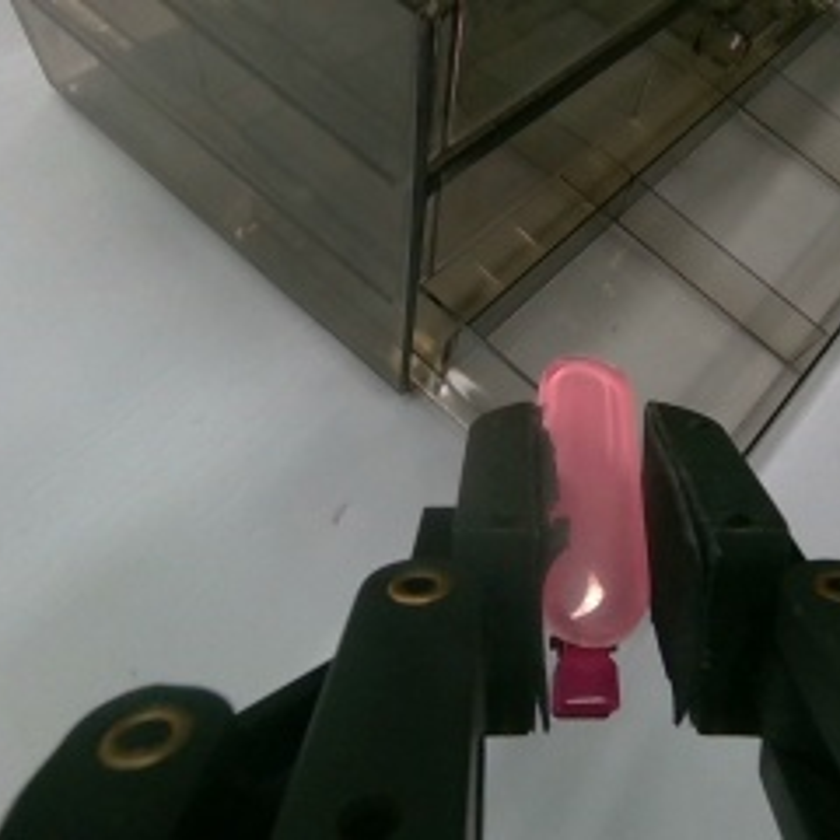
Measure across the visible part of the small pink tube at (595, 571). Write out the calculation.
Actual span ≈ 5.0 cm
Opposite edges: (592, 361), (598, 715)
Apparent span = √((598 − 592)² + (715 − 361)²) = 354 px
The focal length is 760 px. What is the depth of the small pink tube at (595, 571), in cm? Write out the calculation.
Distance from the camera = focal length × actual span ÷ apparent span = 760 × 5.0 ÷ 354 = 10.7 cm
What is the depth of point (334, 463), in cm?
17.5
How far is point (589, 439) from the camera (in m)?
0.11
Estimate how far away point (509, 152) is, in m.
0.14
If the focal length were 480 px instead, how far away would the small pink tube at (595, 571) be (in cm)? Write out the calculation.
Distance from the camera = focal length × actual span ÷ apparent span = 480 × 5.0 ÷ 354 = 6.8 cm
